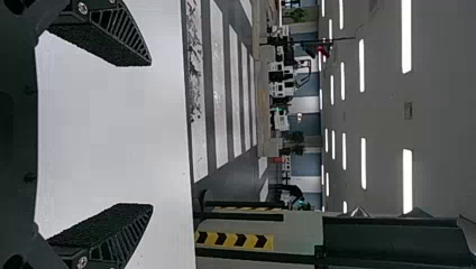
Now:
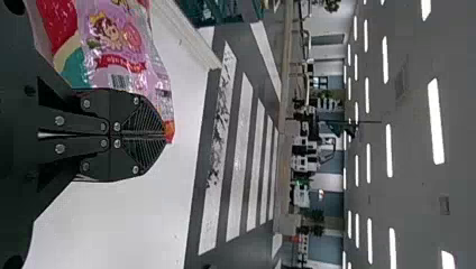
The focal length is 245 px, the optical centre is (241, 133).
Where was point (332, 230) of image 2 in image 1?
[312, 147]
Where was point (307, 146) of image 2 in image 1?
[283, 71]
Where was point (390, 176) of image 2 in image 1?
[362, 91]
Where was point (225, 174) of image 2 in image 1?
[206, 107]
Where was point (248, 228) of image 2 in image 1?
[235, 154]
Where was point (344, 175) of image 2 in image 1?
[320, 96]
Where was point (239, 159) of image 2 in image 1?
[218, 91]
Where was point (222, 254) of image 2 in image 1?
[215, 180]
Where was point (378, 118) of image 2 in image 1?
[352, 33]
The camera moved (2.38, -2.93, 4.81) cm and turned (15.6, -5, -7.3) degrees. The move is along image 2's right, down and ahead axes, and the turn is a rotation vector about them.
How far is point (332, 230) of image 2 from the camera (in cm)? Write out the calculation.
Same point in image 1: (312, 147)
Lens distortion: small
Without the rotation = (312, 147) rotated by (-15.6, 5, 7.3) degrees = (334, 230)
Parallax in x = 334 − 332 = 2 px, too small to triangulate
Estimated depth ≈ 1247.9 cm
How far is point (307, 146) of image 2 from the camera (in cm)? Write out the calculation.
Same point in image 1: (283, 71)
Lens distortion: small
Without the rotation = (283, 71) rotated by (-15.6, 5, 7.3) degrees = (307, 145)
Parallax in y = 145 − 146 = -1 px, too small to triangulate
Estimated depth ≈ 928.7 cm
